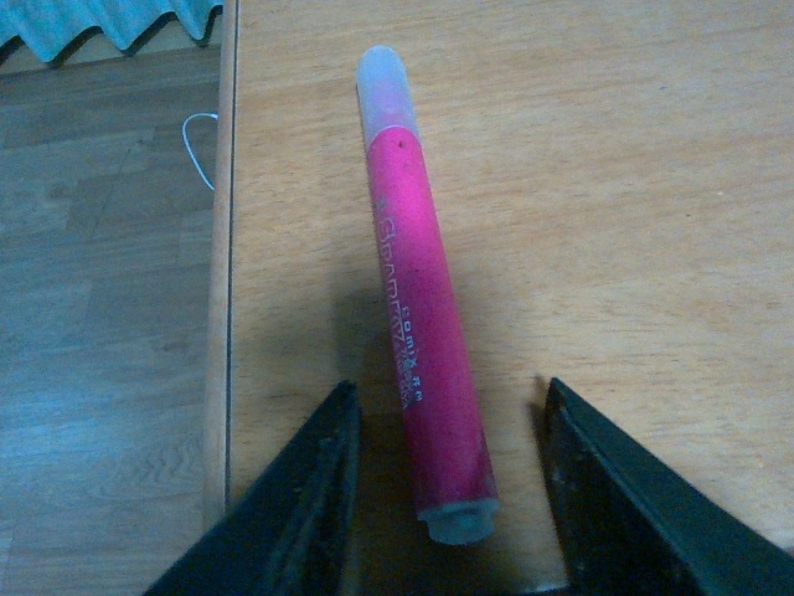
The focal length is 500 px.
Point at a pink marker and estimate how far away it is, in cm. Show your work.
Position in the image: (416, 299)
Opposite edges: (386, 301), (453, 290)
Size in the image = sqrt((453 - 386)^2 + (301 - 290)^2) = 68 px
Real size ≈ 1.5 cm
Depth = focal length * real size / size in the image = 500 * 1.5 / 68 = 11.0 cm
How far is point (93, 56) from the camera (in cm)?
100.4
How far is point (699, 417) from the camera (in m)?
0.105
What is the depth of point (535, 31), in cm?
17.5
